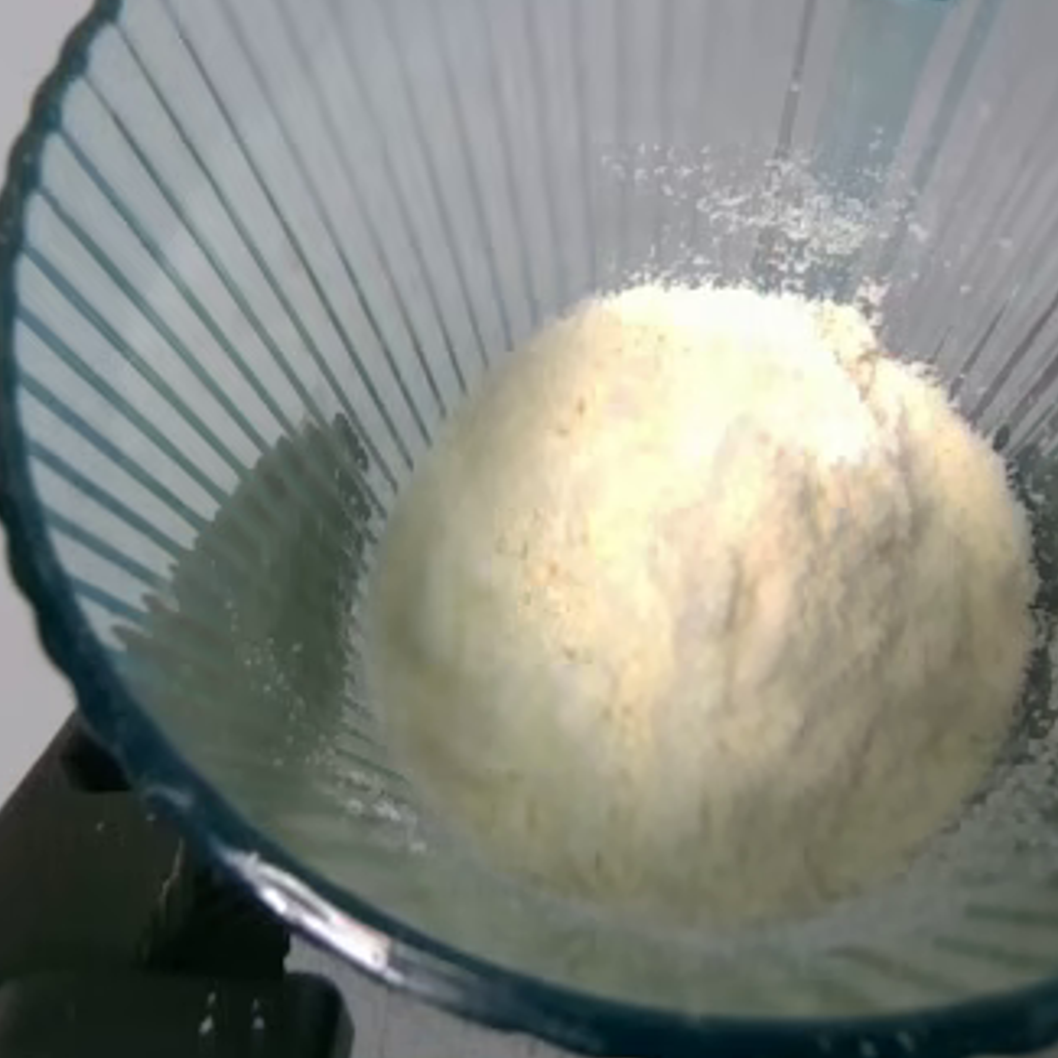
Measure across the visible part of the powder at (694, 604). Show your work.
Physical size ~ 7.9 cm
Edge pixels: (463, 411), (951, 818)
Size in pixels = sqrt((951 - 463)**2 + (818 - 411)**2) = 635 px
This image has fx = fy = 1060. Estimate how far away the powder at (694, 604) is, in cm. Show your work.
Distance from the camera = focal length * physical size / size in pixels = 1060 * 7.9 / 635 = 13.2 cm
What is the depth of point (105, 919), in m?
0.075
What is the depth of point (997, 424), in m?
0.132
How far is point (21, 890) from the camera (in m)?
0.077
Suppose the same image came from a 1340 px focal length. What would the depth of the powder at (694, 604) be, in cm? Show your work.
Distance from the camera = focal length * physical size / size in pixels = 1340 * 7.9 / 635 = 16.7 cm
